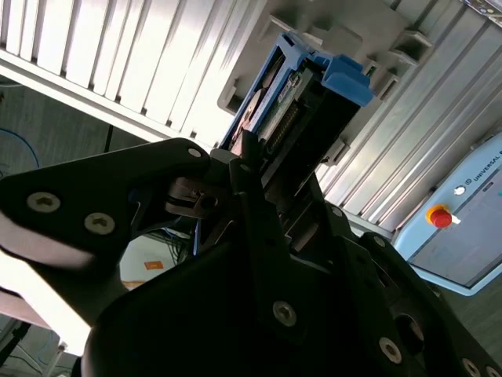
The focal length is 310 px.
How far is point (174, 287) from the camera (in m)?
0.068
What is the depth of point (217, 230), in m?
0.106
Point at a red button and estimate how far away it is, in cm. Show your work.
Position in the image: (441, 219)
Endpoints: (434, 211), (448, 225)
Apparent size = sqrt((448 - 434)^2 + (225 - 211)^2) = 20 px
True size: about 3.1 cm
Depth = focal length * true size / apparent size = 310 * 3.1 / 20 = 48.0 cm
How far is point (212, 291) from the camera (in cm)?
7.1
